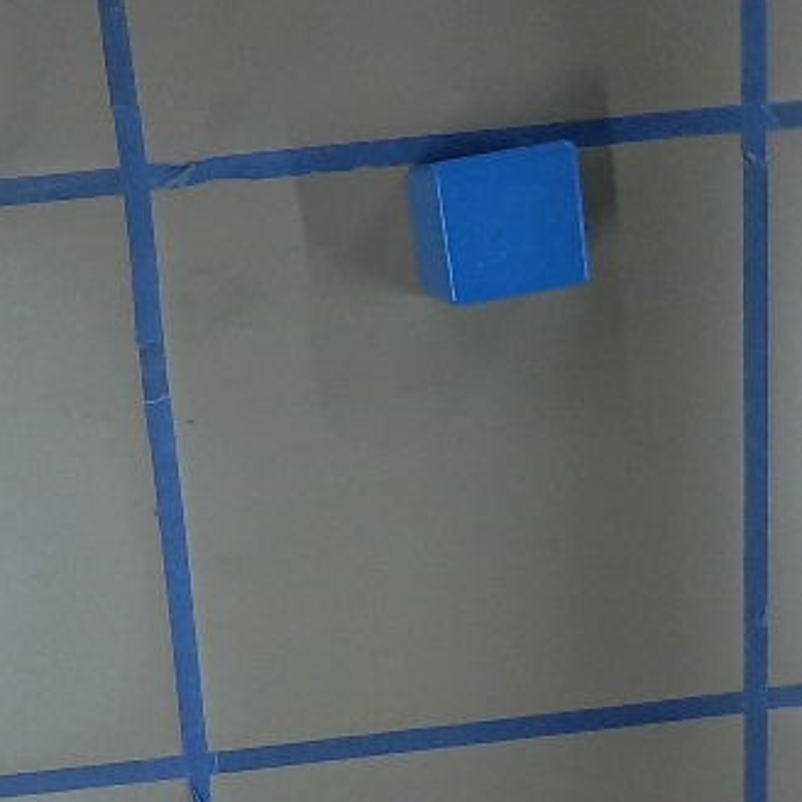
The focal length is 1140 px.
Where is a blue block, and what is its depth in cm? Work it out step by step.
Position in the image: (495, 218)
Edge pixels: (489, 155), (511, 295)
Span in the image = √((511 - 489)² + (295 - 155)²) = 142 px
Real span ≈ 4.8 cm
Depth = focal length × real span / span in the image = 1140 × 4.8 / 142 = 38.5 cm
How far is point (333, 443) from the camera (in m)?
0.450
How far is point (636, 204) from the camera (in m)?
0.436
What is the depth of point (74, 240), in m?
0.428
